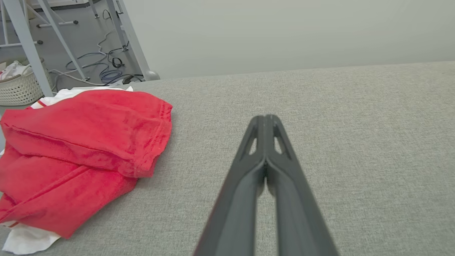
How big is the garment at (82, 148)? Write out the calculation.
Real size ~ 16.6 cm
Endpoints: (70, 236), (90, 90)
Size in pixels = sqrt((90 - 70)**2 + (236 - 90)**2) = 147 px
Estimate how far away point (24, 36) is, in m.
0.869
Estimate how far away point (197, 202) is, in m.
0.249
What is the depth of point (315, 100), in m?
0.365
